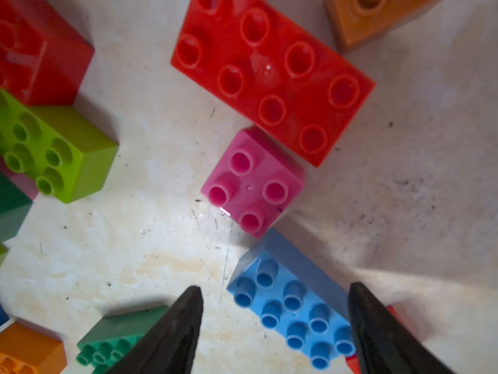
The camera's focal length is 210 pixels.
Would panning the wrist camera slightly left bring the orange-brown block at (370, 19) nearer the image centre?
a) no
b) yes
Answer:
a
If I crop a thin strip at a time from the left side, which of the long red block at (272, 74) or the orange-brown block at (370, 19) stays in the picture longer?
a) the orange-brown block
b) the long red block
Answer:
a
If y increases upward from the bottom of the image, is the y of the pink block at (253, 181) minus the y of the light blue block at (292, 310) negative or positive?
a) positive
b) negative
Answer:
a
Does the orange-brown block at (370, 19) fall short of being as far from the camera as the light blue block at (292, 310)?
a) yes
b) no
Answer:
a
